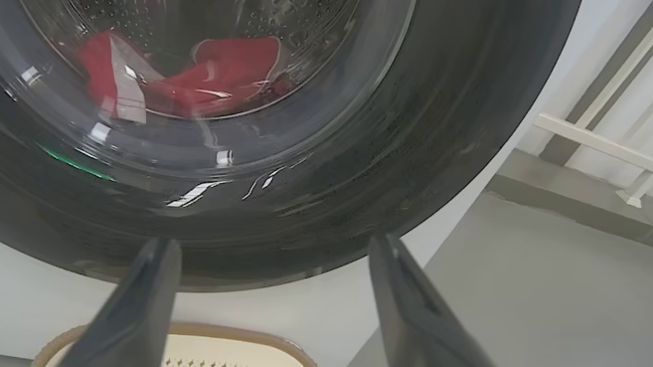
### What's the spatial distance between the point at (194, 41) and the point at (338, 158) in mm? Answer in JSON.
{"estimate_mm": 174}

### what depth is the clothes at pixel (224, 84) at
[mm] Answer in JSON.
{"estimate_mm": 431}

